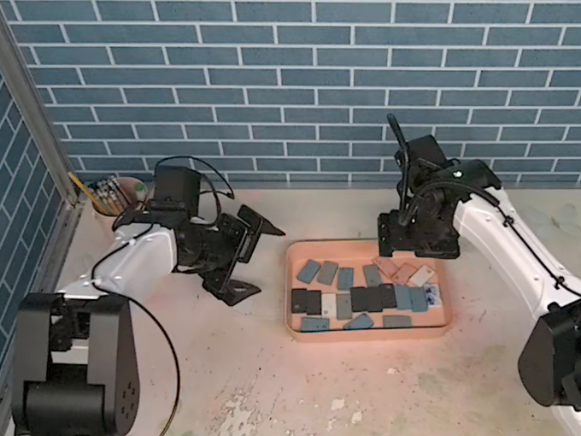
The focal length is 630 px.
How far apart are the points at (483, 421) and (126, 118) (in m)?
0.807
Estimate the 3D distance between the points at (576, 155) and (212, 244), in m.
0.747
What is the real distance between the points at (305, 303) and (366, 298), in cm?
10.4
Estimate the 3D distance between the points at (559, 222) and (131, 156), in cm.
82.9
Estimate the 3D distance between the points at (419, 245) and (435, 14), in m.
0.376
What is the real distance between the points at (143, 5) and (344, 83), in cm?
34.5
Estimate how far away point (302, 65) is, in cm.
106.3
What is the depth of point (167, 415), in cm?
93.9
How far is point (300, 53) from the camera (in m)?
1.040
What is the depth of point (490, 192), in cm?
75.0
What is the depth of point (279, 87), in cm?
110.2
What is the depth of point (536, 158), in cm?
122.4
